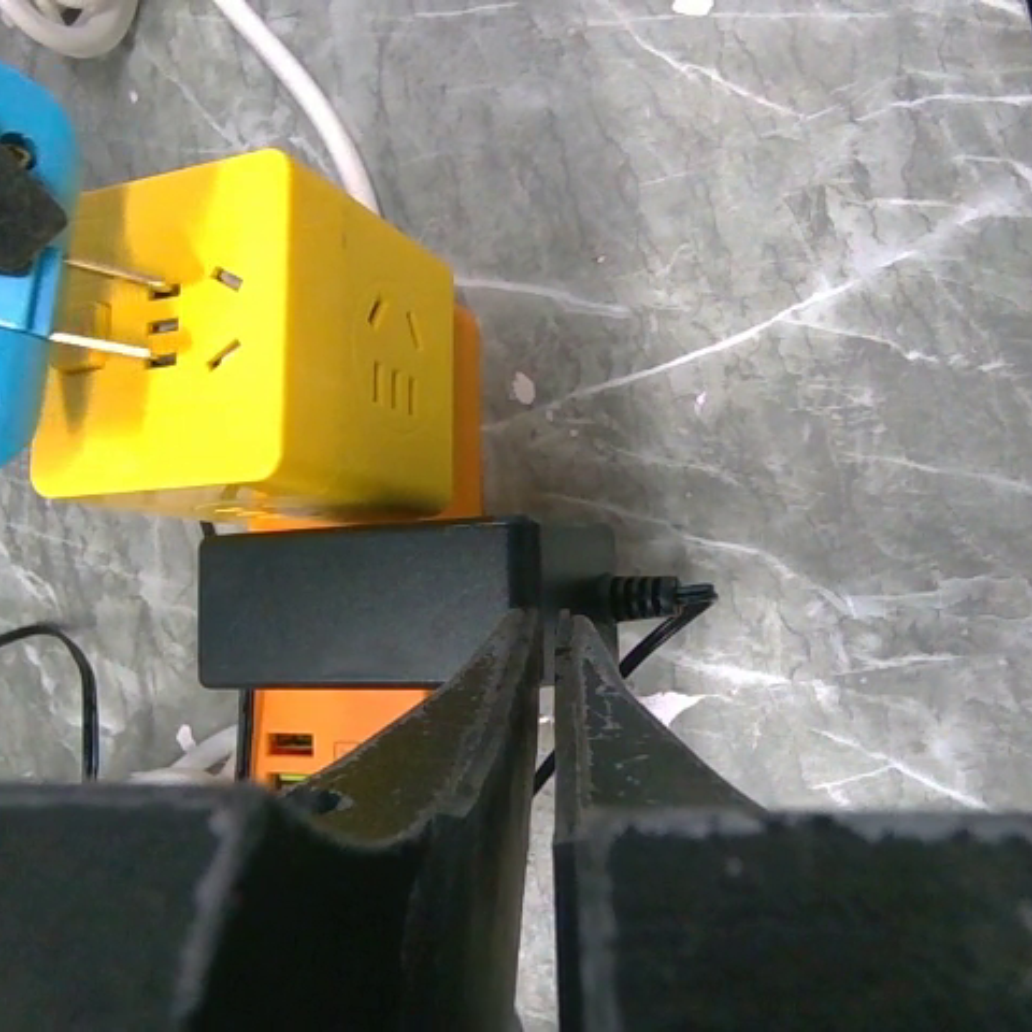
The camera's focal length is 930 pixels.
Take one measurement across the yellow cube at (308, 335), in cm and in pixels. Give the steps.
Physical size ≈ 7.1 cm
Opposite edges: (91, 335), (452, 335)
Size in the image = 452 - 91 = 361 px
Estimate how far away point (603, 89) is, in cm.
24.0
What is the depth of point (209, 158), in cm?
28.2
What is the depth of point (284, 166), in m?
0.16
